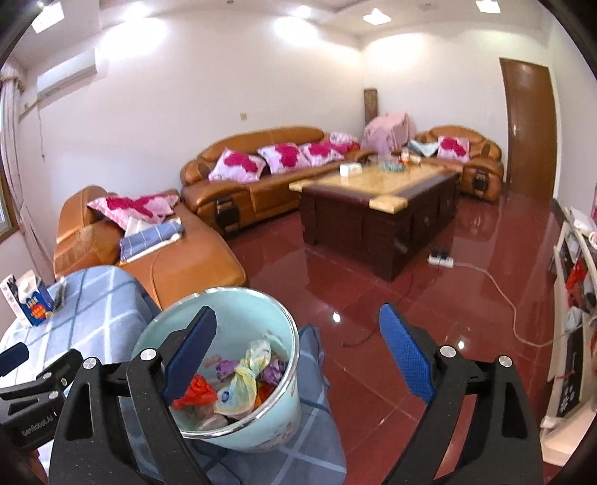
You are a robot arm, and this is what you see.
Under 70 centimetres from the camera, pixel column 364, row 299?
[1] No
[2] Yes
[1]
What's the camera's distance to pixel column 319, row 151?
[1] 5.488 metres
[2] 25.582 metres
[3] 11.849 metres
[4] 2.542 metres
[4]
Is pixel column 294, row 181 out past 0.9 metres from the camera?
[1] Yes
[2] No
[1]
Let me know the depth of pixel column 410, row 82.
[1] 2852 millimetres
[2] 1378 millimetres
[1]
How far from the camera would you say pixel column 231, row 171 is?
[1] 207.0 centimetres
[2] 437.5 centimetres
[1]
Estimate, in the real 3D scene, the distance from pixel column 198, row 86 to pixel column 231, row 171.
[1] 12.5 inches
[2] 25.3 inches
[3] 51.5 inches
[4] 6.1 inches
[3]
